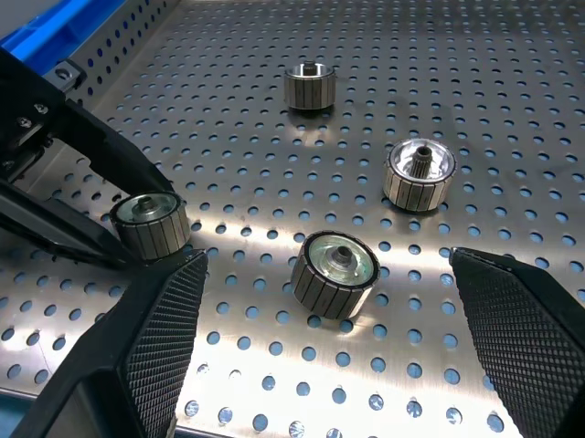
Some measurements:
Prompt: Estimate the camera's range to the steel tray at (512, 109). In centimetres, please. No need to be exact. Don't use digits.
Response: twenty-seven centimetres

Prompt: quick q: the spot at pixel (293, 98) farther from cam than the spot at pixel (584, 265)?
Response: yes

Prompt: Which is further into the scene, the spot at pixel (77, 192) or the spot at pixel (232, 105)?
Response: the spot at pixel (232, 105)

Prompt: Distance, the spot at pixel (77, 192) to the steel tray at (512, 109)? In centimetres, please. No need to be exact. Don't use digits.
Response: thirty-two centimetres

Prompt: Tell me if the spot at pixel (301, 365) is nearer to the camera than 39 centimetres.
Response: yes

